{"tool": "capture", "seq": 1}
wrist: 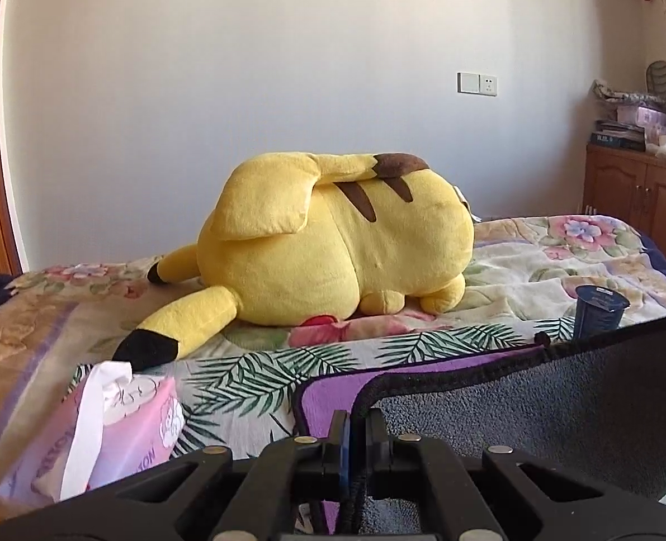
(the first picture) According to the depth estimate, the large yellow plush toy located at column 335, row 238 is 19.5 in from the camera.
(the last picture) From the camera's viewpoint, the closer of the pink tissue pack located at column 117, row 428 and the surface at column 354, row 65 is the pink tissue pack located at column 117, row 428.
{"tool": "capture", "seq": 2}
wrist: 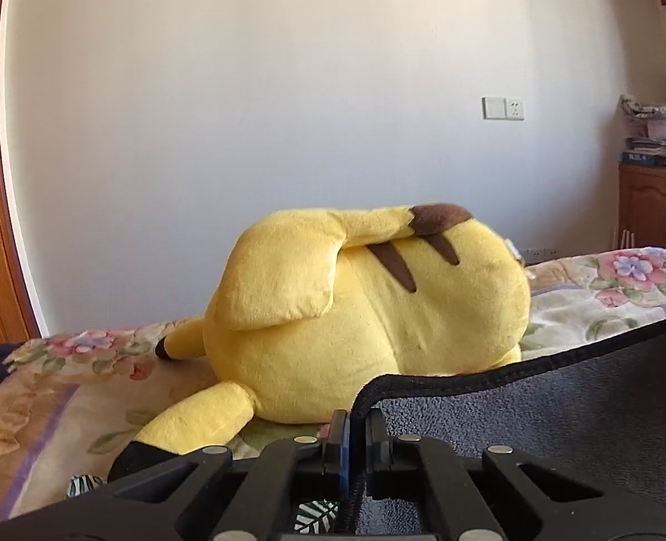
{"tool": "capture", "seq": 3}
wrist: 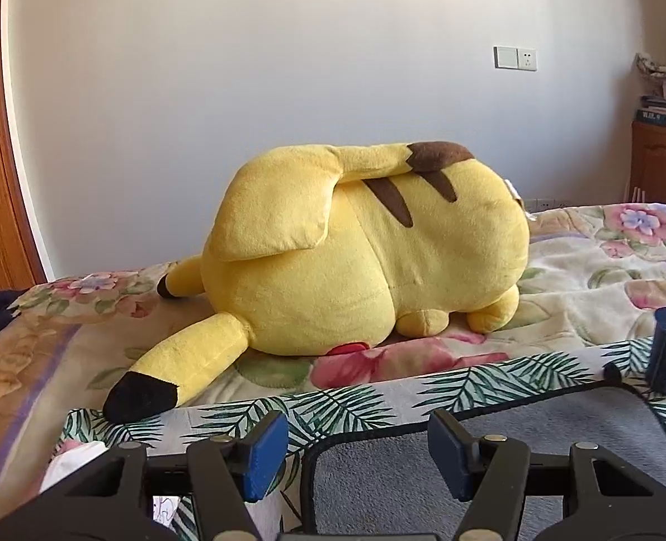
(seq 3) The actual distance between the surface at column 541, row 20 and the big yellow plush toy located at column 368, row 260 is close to 52.6 in.
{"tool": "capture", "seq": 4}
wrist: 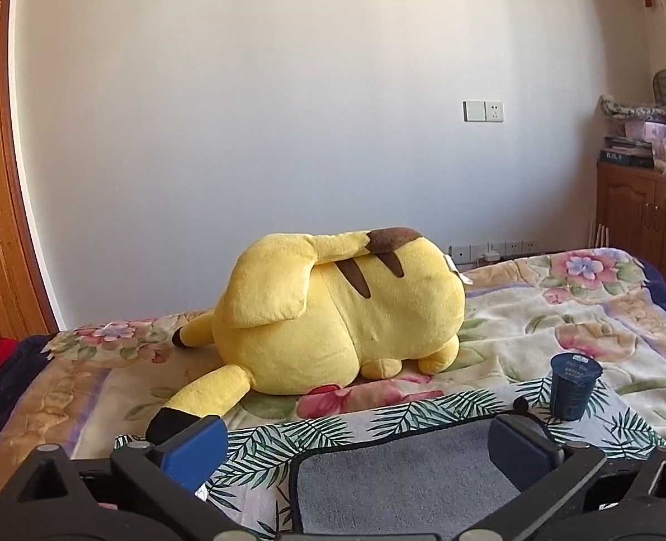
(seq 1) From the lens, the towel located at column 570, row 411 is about 6.4 in away.
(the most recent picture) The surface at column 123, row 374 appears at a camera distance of 24.0 in.
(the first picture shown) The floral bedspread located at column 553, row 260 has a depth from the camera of 27.4 in.
